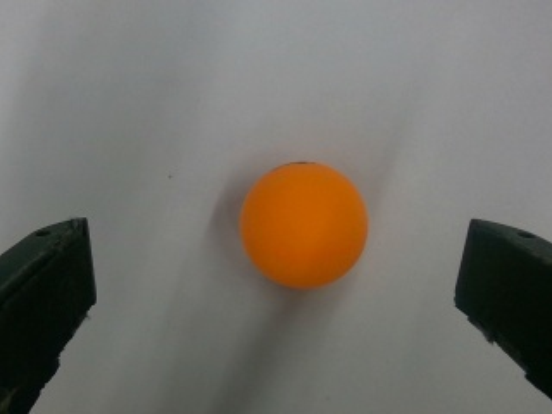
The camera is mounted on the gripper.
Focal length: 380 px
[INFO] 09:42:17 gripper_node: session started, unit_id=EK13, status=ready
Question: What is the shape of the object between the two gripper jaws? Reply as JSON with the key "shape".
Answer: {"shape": "sphere"}

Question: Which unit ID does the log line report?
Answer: The log line reports unit ID EK13.

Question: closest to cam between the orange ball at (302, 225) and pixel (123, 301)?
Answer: the orange ball at (302, 225)

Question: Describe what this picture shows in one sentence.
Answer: A smooth orange ball rests on a pale grey-white surface between two dark gripper fingers at the left and right edges.

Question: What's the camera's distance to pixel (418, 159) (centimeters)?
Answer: about 14.9cm

